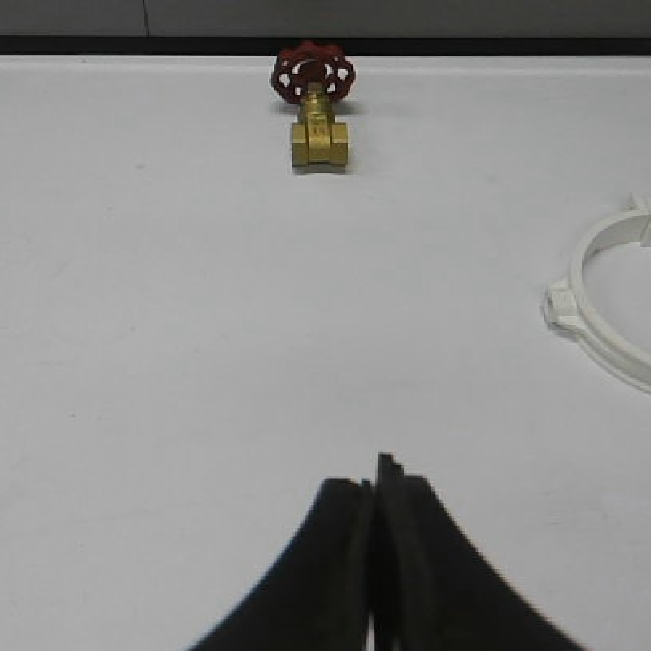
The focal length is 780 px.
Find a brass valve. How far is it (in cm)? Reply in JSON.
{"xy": [315, 76], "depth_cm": 49.3}
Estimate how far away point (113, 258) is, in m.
0.43
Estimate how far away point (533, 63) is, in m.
0.57
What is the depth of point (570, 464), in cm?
36.7
